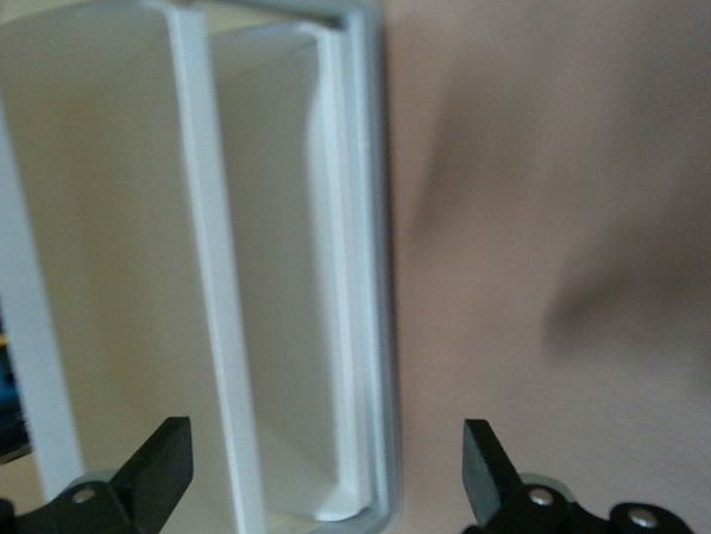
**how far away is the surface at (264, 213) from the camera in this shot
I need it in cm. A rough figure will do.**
Approx. 28 centimeters.

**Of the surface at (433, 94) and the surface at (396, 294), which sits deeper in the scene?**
The surface at (396, 294).

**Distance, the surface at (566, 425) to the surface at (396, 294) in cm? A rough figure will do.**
Approx. 10 centimeters.

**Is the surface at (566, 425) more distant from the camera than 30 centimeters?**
No.

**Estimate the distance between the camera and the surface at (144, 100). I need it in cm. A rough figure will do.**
Approx. 22 centimeters.

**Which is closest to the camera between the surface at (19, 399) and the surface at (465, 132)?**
The surface at (19, 399).

